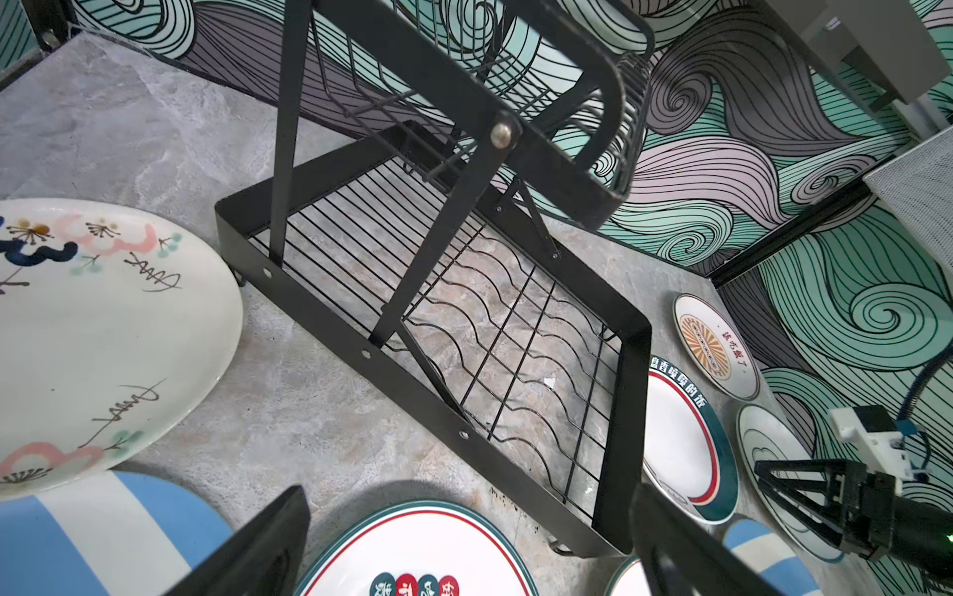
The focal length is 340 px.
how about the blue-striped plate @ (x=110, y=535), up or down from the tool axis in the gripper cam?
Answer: down
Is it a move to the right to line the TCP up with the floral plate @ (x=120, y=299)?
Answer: no
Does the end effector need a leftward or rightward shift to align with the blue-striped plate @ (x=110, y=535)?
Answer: left
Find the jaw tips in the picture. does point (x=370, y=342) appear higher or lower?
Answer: higher
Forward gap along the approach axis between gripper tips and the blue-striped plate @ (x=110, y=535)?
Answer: 57 mm
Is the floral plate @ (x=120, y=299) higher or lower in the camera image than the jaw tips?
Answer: higher
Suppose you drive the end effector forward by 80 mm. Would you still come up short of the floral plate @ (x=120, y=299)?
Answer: yes
